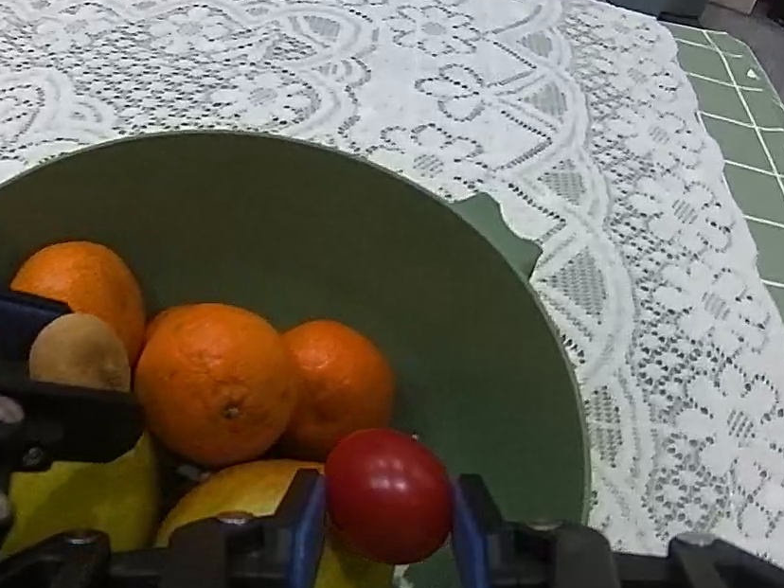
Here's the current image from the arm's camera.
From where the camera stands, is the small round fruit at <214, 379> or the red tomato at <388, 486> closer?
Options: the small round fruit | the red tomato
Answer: the red tomato
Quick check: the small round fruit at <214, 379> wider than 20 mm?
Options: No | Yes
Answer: Yes
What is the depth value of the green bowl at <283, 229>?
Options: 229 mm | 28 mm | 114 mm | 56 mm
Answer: 229 mm
